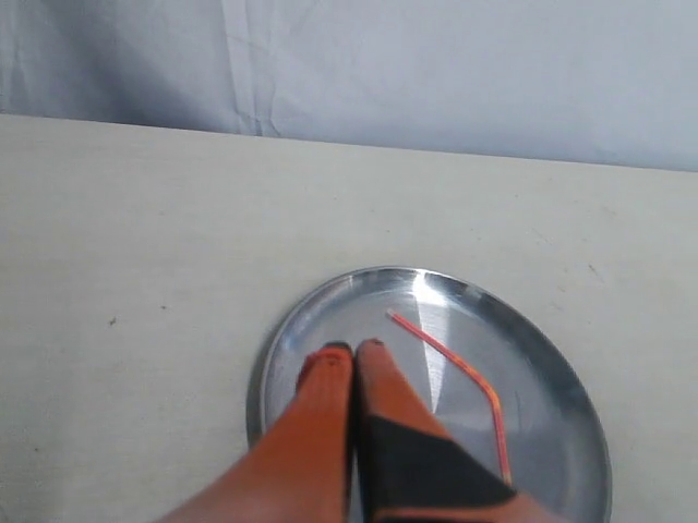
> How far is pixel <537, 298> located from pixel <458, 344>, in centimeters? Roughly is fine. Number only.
12
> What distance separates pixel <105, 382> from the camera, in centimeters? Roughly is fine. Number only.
36
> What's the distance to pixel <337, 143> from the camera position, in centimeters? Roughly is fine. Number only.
61
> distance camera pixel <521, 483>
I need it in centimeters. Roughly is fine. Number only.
38
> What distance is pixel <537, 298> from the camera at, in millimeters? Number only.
516
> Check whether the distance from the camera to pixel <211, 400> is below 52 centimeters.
Yes.
